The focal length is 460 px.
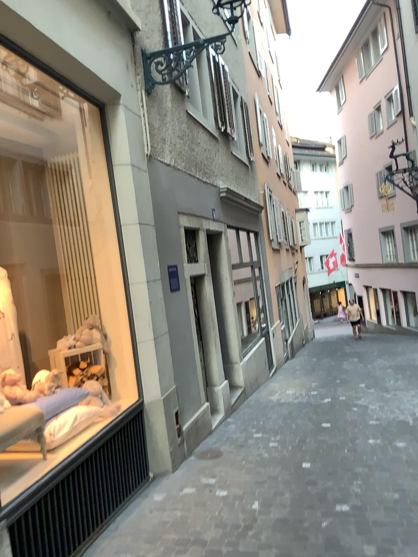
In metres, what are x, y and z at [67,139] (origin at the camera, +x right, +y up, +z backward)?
(-1.37, 1.33, -4.47)

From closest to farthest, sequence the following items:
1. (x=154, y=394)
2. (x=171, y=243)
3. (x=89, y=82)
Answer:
(x=89, y=82), (x=154, y=394), (x=171, y=243)

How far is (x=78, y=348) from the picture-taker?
3982 mm

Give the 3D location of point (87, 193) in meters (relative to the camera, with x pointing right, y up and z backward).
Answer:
(-1.12, 0.76, -4.23)

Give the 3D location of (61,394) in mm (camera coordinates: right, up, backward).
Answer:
(-1082, -850, -3361)

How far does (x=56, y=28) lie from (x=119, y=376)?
9.15ft

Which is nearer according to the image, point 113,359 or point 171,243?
point 113,359

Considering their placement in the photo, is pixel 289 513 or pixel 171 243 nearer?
pixel 289 513

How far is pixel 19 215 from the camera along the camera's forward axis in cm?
428

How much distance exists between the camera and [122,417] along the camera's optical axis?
3666mm

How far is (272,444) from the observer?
463cm

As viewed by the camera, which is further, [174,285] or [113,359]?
[174,285]

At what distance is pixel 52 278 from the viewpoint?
15.3 feet

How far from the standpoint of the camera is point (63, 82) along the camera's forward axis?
353 centimetres

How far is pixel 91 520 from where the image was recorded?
315 centimetres

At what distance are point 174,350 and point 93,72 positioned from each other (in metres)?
2.73

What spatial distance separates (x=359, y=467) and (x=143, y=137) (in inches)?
142

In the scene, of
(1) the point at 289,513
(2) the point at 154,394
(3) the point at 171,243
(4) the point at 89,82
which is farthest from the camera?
(3) the point at 171,243

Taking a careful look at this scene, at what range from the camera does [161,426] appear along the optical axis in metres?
4.20

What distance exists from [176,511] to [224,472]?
773 millimetres

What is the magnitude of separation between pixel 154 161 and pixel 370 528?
3.66 meters

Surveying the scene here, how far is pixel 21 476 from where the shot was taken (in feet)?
8.20

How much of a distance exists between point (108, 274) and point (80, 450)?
5.29 feet
